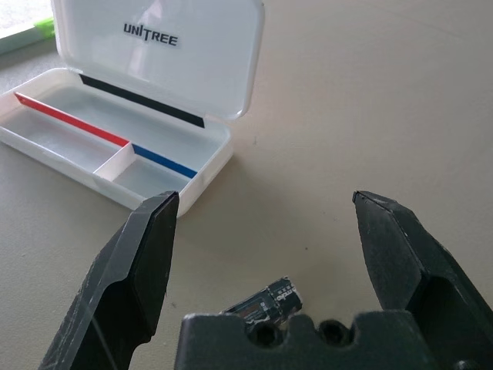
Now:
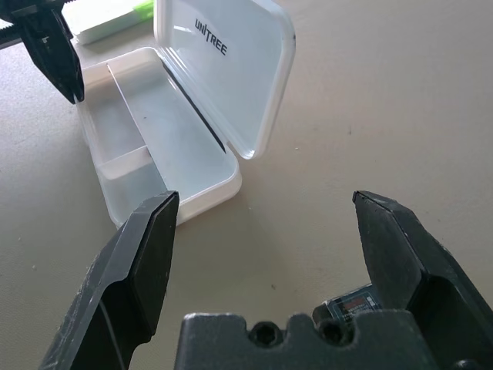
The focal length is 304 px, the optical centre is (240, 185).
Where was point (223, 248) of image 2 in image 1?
hidden
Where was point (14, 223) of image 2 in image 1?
out of view
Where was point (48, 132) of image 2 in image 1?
out of view
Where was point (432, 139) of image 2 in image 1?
[329, 146]
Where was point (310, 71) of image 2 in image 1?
hidden
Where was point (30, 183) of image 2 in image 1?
out of view
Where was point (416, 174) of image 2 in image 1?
[315, 180]
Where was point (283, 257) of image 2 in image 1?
[188, 270]
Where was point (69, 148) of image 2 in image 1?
out of view
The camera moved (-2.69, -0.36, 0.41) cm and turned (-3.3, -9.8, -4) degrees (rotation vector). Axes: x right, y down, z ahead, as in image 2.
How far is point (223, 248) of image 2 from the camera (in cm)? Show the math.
Match in image 1: hidden, so can't triangulate
Depth ≈ 17.9 cm
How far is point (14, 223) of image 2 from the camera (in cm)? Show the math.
Match in image 1: out of view, so can't triangulate
Depth ≈ 20.2 cm
